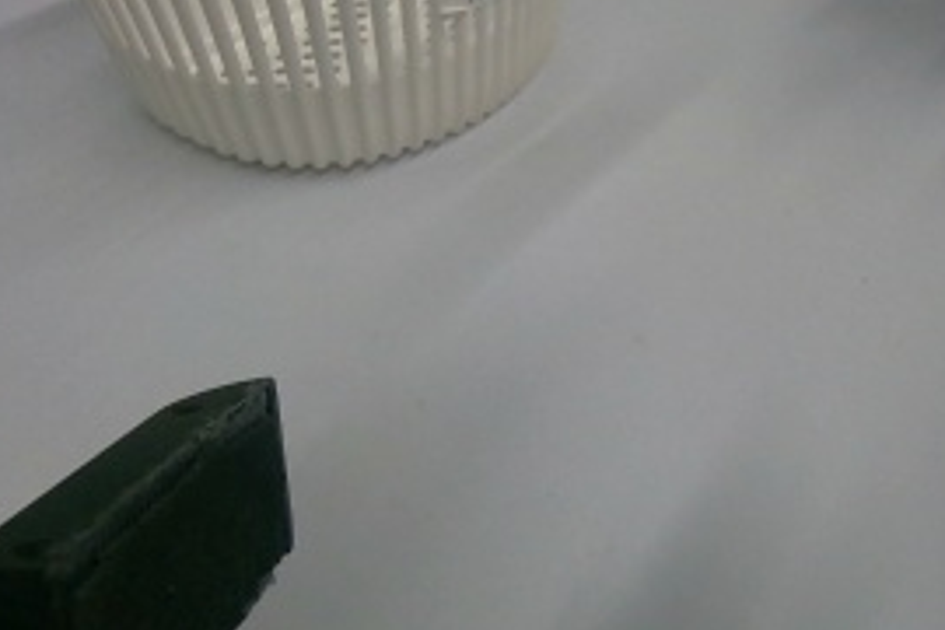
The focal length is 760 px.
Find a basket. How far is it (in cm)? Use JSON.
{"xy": [313, 50], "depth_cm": 19.2}
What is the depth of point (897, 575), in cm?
17.3
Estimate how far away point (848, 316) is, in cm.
21.7
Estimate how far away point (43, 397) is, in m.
0.18
